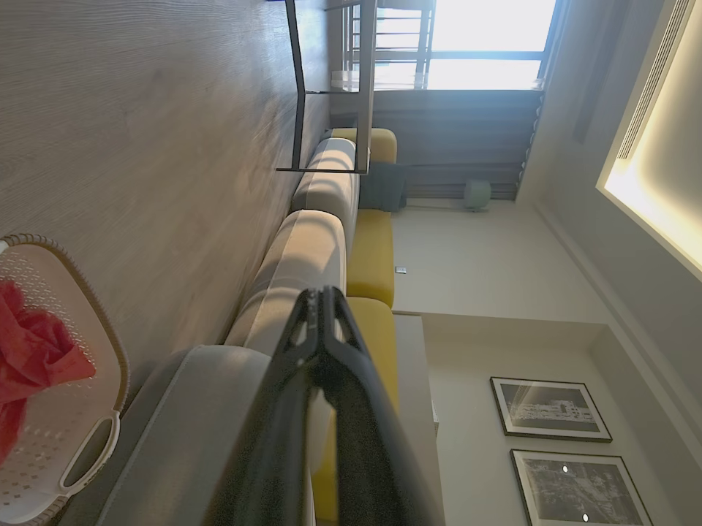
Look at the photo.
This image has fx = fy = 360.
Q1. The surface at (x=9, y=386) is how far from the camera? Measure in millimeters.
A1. 386 millimeters.

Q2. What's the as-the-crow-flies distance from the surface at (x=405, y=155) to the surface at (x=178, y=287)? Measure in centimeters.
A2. 362.8 centimeters.

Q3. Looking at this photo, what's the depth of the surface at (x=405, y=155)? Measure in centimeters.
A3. 409.2 centimeters.

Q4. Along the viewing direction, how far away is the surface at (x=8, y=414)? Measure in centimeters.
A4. 40.7 centimeters.

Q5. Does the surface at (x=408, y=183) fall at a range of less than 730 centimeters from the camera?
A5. Yep.

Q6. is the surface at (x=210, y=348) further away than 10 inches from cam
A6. Yep.

